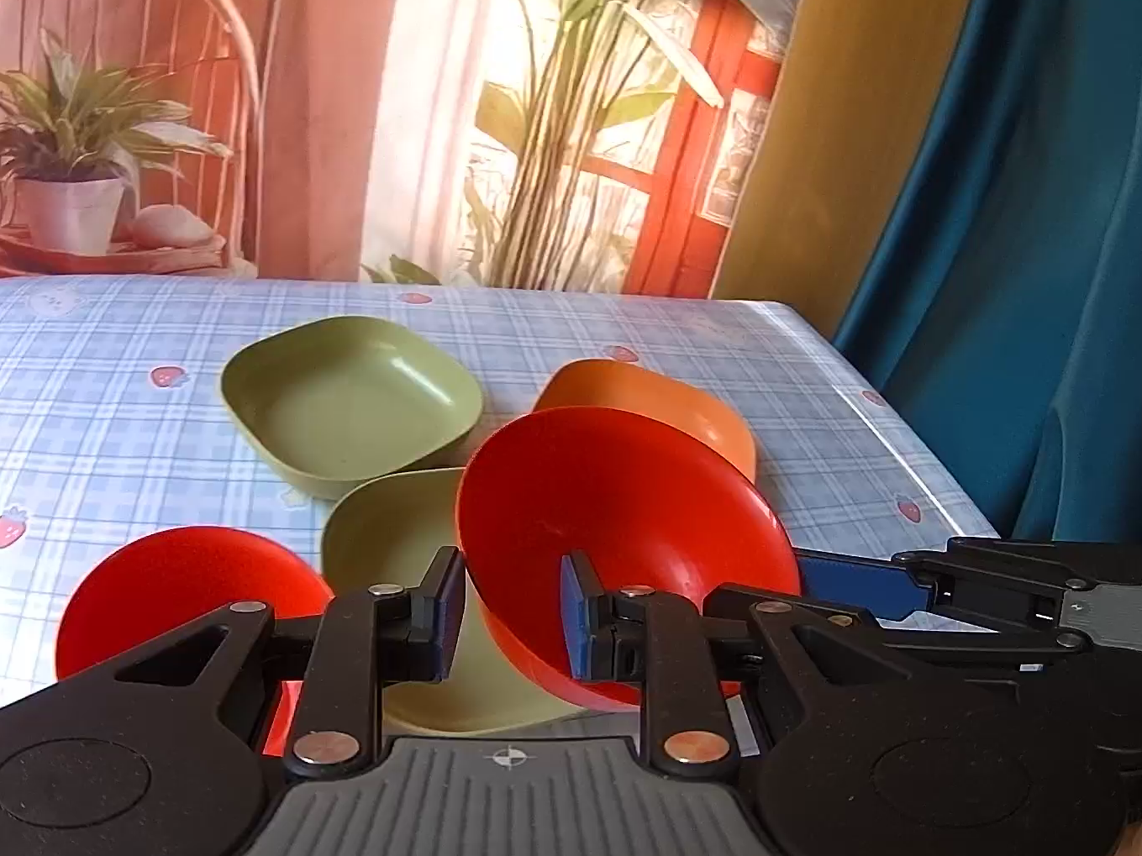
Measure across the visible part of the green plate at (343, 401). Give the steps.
Actual size ≈ 14.3 cm
Edges: (246, 436), (459, 363)
Size in the image = sqrt((459 - 246)^2 + (436 - 363)^2) = 225 px
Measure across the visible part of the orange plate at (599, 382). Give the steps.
Actual size ≈ 14.6 cm
Edges: (552, 376), (754, 442)
Size in the image = sqrt((754 - 552)^2 + (442 - 376)^2) = 213 px
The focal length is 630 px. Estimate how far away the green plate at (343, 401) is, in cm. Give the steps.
Distance from the camera = focal length * actual size / size in the image = 630 * 14.3 / 225 = 40.0 cm
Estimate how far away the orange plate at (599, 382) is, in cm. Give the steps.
Distance from the camera = focal length * actual size / size in the image = 630 * 14.6 / 213 = 43.2 cm
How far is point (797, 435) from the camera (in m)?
0.479
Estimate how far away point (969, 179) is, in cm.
57.9
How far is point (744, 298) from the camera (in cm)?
76.3
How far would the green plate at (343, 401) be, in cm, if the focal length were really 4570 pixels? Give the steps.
Distance from the camera = focal length * actual size / size in the image = 4570 * 14.3 / 225 = 290.4 cm
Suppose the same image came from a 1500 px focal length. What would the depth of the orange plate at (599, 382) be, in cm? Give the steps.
Distance from the camera = focal length * actual size / size in the image = 1500 * 14.6 / 213 = 102.8 cm
